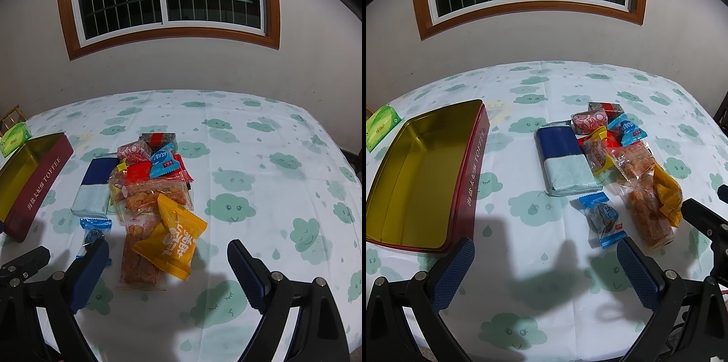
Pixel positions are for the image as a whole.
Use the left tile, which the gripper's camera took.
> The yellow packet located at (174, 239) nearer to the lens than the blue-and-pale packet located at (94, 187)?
yes
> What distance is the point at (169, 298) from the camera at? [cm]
14.5 cm
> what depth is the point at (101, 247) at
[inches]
3.7 in
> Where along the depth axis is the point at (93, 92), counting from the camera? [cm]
112.9 cm
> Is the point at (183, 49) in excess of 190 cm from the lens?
no
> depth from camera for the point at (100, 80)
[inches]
41.8 in
